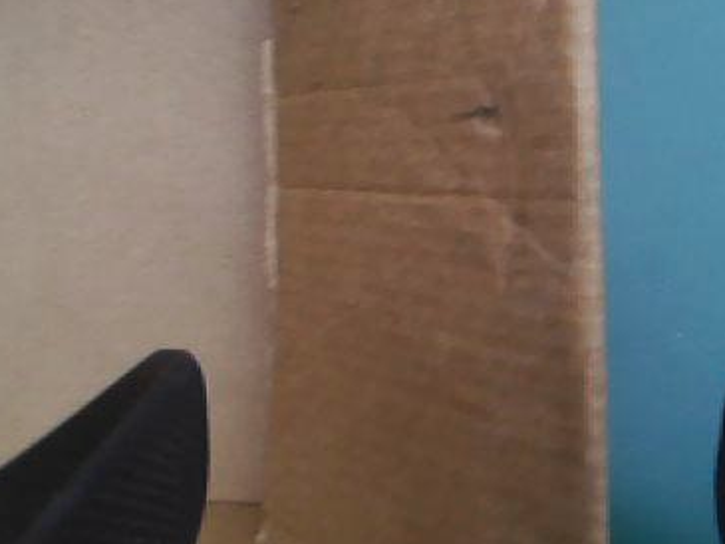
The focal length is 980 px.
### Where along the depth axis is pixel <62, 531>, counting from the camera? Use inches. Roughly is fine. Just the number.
3

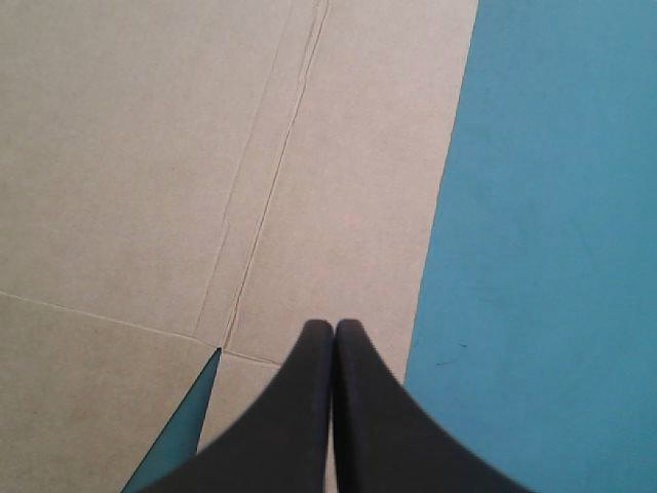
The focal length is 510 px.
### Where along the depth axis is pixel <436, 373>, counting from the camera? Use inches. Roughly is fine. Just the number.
11

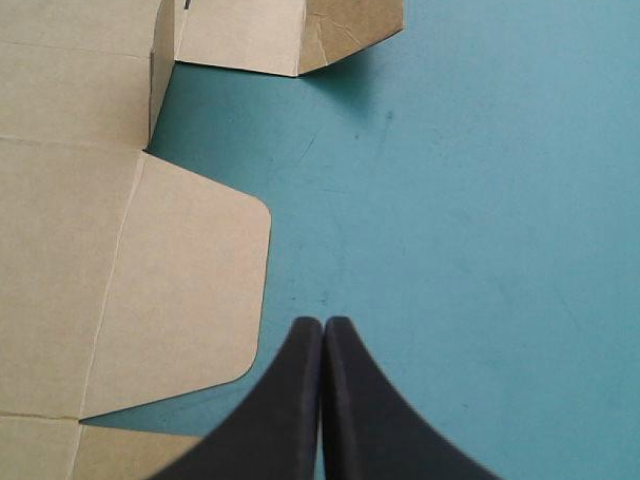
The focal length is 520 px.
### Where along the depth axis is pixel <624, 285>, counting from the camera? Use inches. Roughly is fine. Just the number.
15

